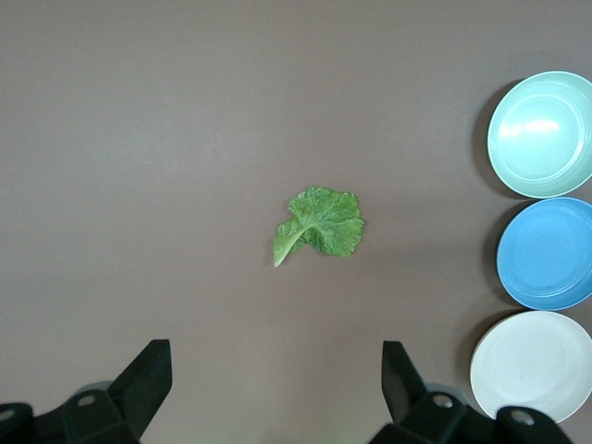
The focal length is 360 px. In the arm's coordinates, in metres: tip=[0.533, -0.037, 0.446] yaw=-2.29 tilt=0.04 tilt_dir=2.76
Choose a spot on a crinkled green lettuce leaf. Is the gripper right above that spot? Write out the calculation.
Crinkled green lettuce leaf: pixel (327, 222)
Going straight down, the gripper lands at: (290, 231)
Offset right in the image ≈ 0.063 m
Offset up in the image ≈ 0.013 m
Image right, in the arm's axes = (cos(yaw), sin(yaw)) = (cos(-2.29), sin(-2.29)) = (-0.659, -0.752)
Image up, in the arm's axes = (-sin(yaw), cos(yaw)) = (0.752, -0.659)
Move = offset right · image right + offset up · image up = 0.063 · (-0.659, -0.752) + 0.013 · (0.752, -0.659) = (-0.032, -0.056) m
Target = tip + move = (0.533, -0.037) + (-0.032, -0.056) = (0.501, -0.093) m
Length of the move = √((-0.032)² + (-0.056)²) = 0.064 m
Lined up (within 0.02 m)? 0.064 ≥ 0.02, so no
